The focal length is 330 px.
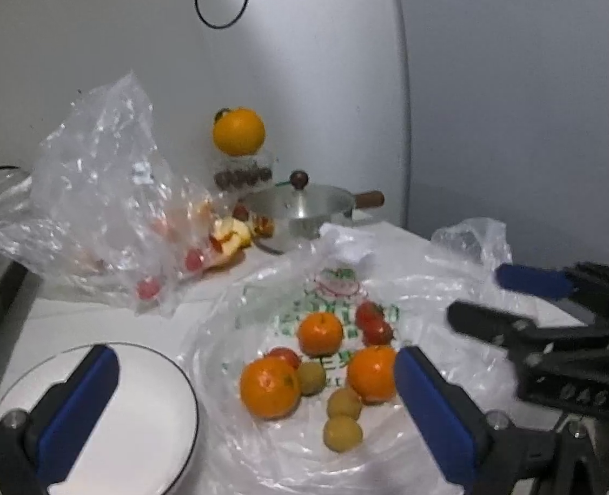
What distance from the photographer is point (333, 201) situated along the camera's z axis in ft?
1.602

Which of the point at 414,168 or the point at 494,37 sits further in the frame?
the point at 414,168

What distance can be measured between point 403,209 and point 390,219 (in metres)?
0.063

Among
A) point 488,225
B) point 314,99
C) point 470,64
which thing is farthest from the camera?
point 314,99

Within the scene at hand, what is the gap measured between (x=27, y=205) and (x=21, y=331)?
190mm

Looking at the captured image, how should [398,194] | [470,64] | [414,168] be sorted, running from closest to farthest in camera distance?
[470,64] → [414,168] → [398,194]

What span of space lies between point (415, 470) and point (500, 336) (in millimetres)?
99

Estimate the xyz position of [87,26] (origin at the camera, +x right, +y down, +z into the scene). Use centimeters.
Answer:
(-39.3, -43.8, 42.7)

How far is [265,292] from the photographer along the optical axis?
1.049ft

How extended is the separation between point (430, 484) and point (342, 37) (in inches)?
34.57

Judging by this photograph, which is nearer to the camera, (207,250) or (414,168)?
(207,250)

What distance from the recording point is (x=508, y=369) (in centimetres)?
22.9

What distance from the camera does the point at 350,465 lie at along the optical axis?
0.168 metres

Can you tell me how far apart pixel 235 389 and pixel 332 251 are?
0.162 meters

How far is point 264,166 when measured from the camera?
0.608 meters

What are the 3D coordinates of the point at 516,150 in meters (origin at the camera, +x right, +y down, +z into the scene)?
(0.371, -0.165, 0.467)

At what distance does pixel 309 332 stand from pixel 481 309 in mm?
158

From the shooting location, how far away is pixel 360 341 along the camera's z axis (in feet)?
0.999

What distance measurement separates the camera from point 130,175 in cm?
35.6

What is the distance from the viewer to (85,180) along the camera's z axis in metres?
0.301

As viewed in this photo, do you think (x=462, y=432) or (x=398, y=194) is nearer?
(x=462, y=432)

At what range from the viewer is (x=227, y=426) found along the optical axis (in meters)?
0.189

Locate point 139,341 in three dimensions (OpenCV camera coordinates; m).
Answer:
(-0.167, 0.097, 0.299)
